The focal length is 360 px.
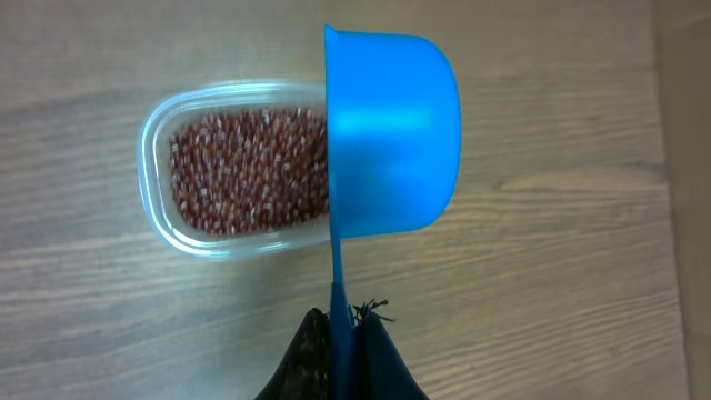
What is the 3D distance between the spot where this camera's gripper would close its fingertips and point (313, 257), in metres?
0.244

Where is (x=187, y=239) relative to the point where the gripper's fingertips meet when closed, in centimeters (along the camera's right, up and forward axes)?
(-11.1, 0.7, 14.8)

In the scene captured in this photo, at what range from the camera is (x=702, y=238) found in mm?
444

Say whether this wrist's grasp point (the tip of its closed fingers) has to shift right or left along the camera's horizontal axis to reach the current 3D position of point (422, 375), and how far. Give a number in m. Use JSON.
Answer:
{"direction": "right", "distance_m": 0.072}

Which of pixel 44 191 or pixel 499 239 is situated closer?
pixel 44 191

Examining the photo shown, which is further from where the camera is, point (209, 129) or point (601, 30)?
point (601, 30)

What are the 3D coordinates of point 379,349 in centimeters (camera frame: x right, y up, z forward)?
(0.5, -3.0, 7.1)

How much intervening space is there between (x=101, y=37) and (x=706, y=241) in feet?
2.239

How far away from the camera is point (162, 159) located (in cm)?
24.9

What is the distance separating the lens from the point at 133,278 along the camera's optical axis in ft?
0.961

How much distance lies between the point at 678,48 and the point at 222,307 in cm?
61.0

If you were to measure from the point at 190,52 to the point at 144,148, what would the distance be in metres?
0.119

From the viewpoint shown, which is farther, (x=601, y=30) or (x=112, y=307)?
(x=601, y=30)

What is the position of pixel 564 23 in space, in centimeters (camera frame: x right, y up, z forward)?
(24.9, 20.4, 41.8)

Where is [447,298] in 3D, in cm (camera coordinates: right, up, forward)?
(9.8, -10.4, 37.4)

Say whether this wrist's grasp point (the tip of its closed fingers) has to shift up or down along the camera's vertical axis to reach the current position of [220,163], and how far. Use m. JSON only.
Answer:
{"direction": "up", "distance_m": 0.060}

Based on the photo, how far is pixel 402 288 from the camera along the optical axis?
35.9cm

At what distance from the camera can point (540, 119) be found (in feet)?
1.335

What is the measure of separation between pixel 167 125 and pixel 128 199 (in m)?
0.091

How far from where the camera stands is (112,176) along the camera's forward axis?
28.9cm

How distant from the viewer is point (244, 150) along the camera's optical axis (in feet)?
0.877

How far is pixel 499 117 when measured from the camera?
1.285ft

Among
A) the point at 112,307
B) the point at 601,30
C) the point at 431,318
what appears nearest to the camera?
the point at 112,307

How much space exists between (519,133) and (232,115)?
0.998 ft

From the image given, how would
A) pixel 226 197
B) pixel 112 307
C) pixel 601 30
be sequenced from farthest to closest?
1. pixel 601 30
2. pixel 112 307
3. pixel 226 197

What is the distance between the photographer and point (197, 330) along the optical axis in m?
0.306

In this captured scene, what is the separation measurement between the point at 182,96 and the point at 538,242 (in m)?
0.382
